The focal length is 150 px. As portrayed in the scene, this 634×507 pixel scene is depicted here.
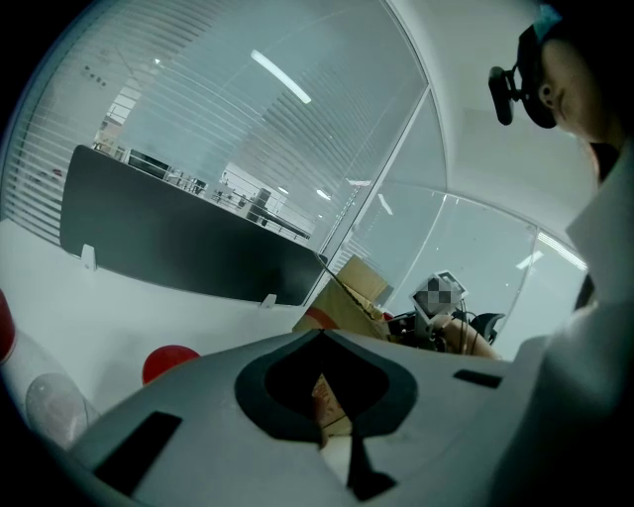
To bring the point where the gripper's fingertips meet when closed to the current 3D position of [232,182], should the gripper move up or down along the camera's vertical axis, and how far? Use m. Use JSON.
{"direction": "up", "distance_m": 0.251}

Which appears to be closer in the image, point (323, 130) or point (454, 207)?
point (323, 130)

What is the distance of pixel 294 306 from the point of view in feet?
1.974

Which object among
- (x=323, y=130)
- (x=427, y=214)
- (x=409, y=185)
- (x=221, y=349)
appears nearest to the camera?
(x=221, y=349)

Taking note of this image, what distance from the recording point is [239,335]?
1.038 ft

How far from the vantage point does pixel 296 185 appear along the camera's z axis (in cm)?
46.7

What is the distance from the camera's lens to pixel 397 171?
71.6 cm

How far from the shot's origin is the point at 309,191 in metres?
0.502

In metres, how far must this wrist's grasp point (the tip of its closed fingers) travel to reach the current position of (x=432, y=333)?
0.229

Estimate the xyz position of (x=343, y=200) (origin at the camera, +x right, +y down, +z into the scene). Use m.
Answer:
(0.095, -0.224, 0.601)

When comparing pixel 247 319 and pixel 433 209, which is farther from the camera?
pixel 433 209

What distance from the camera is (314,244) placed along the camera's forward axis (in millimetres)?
619

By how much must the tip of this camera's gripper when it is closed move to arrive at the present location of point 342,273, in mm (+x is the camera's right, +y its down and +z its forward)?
(53, 3, 304)

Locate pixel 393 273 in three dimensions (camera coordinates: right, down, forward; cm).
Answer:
(68.2, 18.8, 130.5)

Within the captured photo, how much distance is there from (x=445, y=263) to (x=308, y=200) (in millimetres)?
1645

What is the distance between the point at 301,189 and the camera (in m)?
0.483

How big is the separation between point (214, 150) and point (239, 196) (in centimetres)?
14.4

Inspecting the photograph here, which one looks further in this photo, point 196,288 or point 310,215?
point 310,215

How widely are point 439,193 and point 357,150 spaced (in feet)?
4.622

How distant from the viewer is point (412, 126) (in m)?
0.635

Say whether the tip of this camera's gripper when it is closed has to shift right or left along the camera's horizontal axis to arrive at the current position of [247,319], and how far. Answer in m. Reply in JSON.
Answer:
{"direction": "left", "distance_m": 0.219}

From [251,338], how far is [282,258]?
247 mm

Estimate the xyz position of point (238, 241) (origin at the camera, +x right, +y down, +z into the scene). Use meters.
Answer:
(-0.213, -0.033, 0.357)

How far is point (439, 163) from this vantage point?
1.043 metres

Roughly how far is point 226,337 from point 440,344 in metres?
0.443

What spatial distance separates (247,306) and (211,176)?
1.294 ft

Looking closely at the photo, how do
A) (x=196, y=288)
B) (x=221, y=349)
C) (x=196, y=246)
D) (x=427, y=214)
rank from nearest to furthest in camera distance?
(x=221, y=349) < (x=196, y=246) < (x=196, y=288) < (x=427, y=214)
